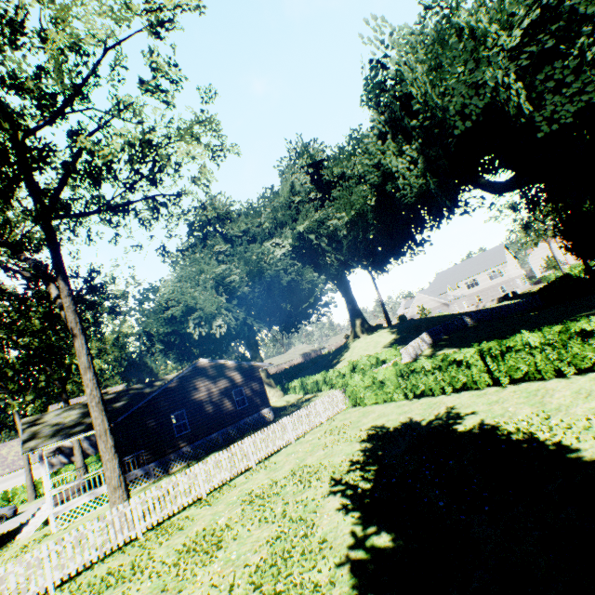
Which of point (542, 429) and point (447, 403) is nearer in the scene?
point (542, 429)

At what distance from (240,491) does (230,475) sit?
2901 millimetres

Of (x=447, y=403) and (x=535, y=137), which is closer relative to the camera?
(x=447, y=403)

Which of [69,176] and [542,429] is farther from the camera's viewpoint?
[69,176]

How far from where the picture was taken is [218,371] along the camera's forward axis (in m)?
24.5

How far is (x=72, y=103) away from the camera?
11195 mm

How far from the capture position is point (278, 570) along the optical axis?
6320 millimetres

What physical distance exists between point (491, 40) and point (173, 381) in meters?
26.9

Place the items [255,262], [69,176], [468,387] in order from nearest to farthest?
1. [69,176]
2. [468,387]
3. [255,262]

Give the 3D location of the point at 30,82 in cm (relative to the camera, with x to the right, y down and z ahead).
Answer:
(-854, -687, 950)

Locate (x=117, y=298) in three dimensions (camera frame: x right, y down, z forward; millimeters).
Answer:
(-24036, 186, 39750)

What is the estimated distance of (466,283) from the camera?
256 ft

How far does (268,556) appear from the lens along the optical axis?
6.96 meters

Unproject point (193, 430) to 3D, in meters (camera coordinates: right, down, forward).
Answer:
(-7.58, 9.75, 21.75)

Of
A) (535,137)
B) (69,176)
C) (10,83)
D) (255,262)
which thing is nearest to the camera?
(10,83)

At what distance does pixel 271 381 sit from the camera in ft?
121

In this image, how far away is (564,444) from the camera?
6.97 metres

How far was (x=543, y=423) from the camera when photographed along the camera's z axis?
829 cm

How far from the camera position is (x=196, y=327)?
32.9 metres

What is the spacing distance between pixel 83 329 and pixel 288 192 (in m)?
27.4

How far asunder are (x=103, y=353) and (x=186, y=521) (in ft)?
103

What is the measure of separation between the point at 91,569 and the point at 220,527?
15.2ft

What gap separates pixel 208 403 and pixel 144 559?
1416 centimetres
